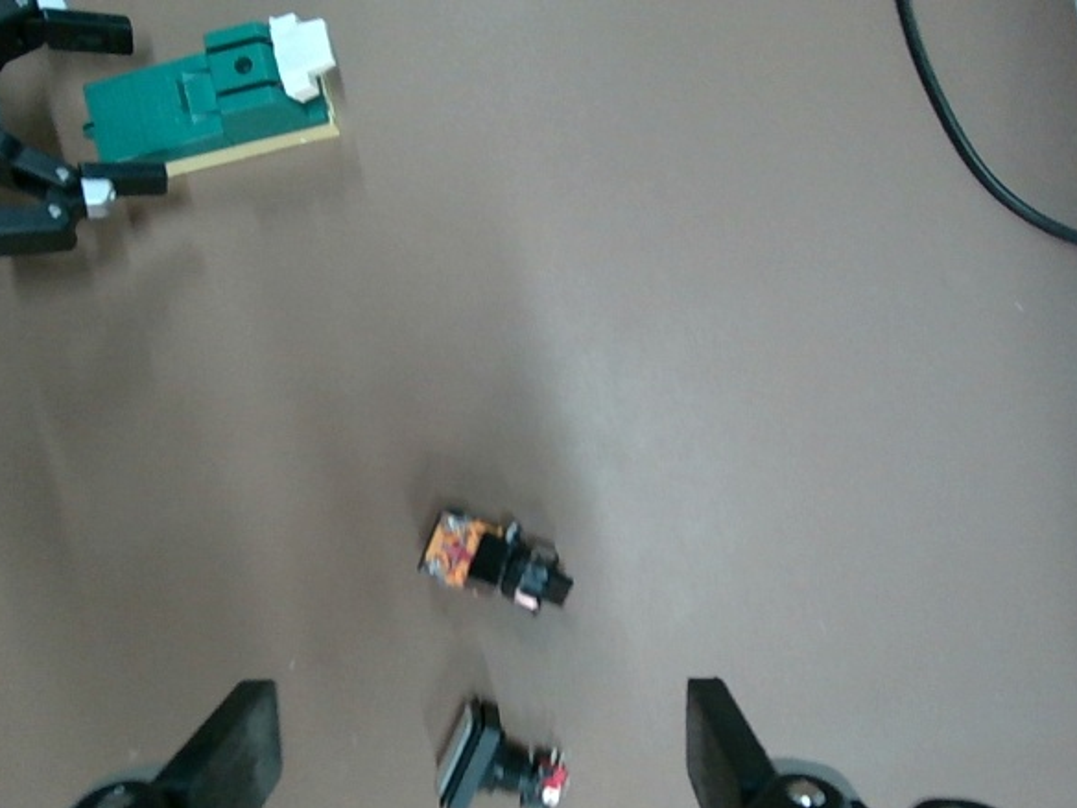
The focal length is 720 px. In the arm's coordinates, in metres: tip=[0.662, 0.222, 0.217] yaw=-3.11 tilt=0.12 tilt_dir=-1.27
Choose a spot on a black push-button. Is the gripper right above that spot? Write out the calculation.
Black push-button: at (489, 764)
Where the gripper would land: (515, 562)
Gap right in the image ≈ -0.014 m
Gap up in the image ≈ -0.106 m
Image right, in the arm's axes = (cos(yaw), sin(yaw)) = (cos(-3.11), sin(-3.11)) = (-1.000, -0.032)
Image up, in the arm's axes = (-sin(yaw), cos(yaw)) = (0.032, -1.000)
Move = gap right × image right + gap up × image up = -0.014 × (-1.000, -0.032) + (-0.106) × (0.032, -1.000) = (0.011, 0.106) m
Target = tip + move = (0.662, 0.222) + (0.011, 0.106) = (0.673, 0.328) m
Length of the move = √(0.011² + 0.106²) = 0.107 m
Lined up (within 0.02 m)? 0.107 ≥ 0.02, so no
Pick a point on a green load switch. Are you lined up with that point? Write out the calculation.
Green load switch: at (211, 96)
Where the gripper would land: (515, 562)
Gap right in the image ≈ -0.152 m
Gap up in the image ≈ 0.238 m
Image right, in the arm's axes = (cos(yaw), sin(yaw)) = (cos(-3.11), sin(-3.11)) = (-1.000, -0.032)
Image up, in the arm's axes = (-sin(yaw), cos(yaw)) = (0.032, -1.000)
Move = gap right × image right + gap up × image up = -0.152 × (-1.000, -0.032) + 0.238 × (0.032, -1.000) = (0.160, -0.233) m
Target = tip + move = (0.662, 0.222) + (0.160, -0.233) = (0.822, -0.011) m
Length of the move = √(0.160² + (-0.233)²) = 0.283 m
Lined up (within 0.02 m)? 0.283 ≥ 0.02, so no
